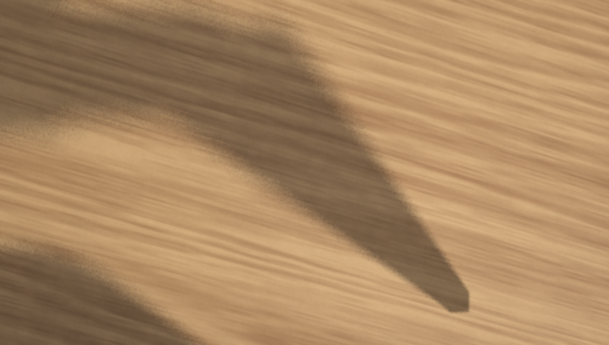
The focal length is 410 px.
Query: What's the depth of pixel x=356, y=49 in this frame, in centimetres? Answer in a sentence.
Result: It's about 9.5cm away.
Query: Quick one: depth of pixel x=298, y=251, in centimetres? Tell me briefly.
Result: Roughly 9.9cm.
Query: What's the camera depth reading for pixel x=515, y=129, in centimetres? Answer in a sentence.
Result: I'd say 9.8cm.
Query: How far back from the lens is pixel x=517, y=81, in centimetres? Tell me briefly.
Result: 9.7cm, roughly.
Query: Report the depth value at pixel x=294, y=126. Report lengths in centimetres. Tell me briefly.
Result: 9.6cm.
